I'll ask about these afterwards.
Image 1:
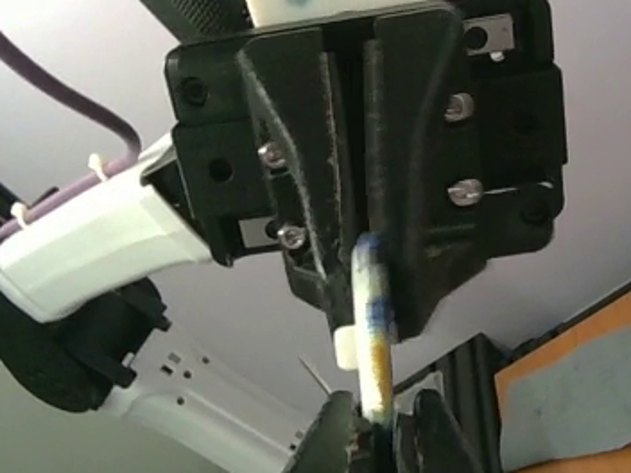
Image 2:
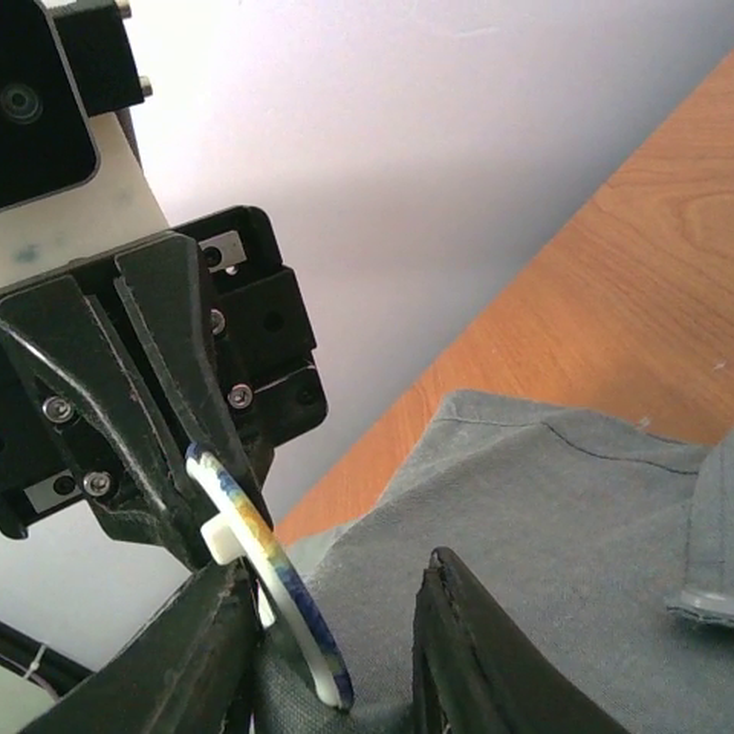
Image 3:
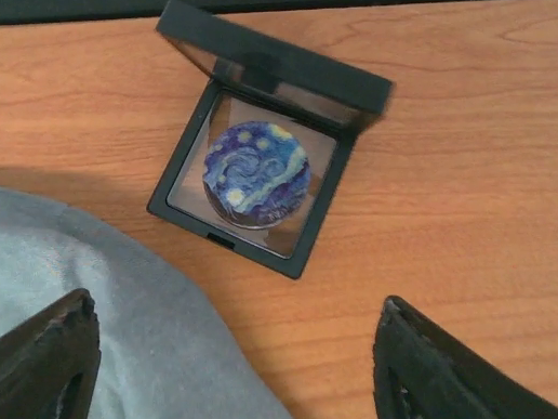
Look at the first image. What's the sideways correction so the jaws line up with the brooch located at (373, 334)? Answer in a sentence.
It comes to 0.2 cm left.
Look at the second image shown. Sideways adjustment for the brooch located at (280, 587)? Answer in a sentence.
That's 0.7 cm left.
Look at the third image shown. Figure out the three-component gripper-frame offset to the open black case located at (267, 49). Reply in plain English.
0.7 cm right, 4.8 cm up and 4.7 cm forward, relative to the hand.
